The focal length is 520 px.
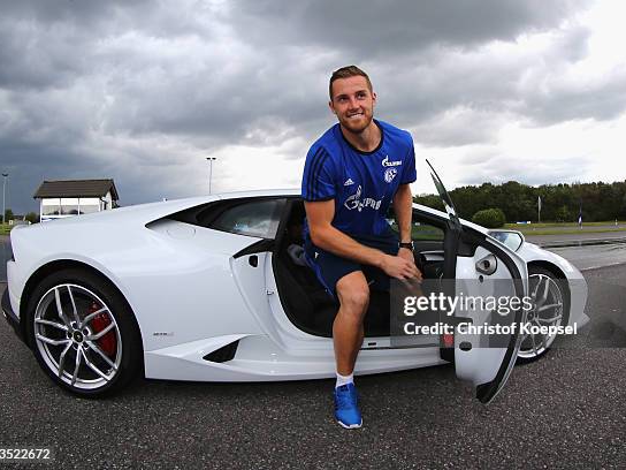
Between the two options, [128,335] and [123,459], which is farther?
[128,335]

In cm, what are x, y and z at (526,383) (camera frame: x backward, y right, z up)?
(-291, 121, -84)

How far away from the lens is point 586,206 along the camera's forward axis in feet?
245

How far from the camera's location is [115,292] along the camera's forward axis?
106 inches

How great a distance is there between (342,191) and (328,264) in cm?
36

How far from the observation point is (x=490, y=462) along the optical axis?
205 centimetres

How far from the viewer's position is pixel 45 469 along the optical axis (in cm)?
206

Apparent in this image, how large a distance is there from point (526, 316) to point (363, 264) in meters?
0.80

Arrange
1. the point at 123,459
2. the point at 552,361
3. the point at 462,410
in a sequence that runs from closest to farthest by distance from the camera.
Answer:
the point at 123,459
the point at 462,410
the point at 552,361

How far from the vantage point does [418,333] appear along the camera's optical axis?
2.67 m

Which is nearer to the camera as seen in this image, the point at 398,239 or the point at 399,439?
the point at 399,439

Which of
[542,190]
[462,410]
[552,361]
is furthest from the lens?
[542,190]

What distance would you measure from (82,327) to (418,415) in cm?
178

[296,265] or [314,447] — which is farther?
[296,265]

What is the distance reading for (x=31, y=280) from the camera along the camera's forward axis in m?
2.91

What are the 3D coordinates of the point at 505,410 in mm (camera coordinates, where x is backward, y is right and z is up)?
(-2548, 954, -868)

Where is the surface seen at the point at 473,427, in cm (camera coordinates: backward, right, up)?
(-237, 74, -88)

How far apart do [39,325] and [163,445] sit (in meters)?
1.14

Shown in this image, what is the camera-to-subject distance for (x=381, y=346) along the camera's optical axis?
273 centimetres

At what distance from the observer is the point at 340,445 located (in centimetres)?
221

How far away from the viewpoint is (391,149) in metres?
2.58

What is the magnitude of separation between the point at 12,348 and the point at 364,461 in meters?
2.84

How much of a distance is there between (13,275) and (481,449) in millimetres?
2650
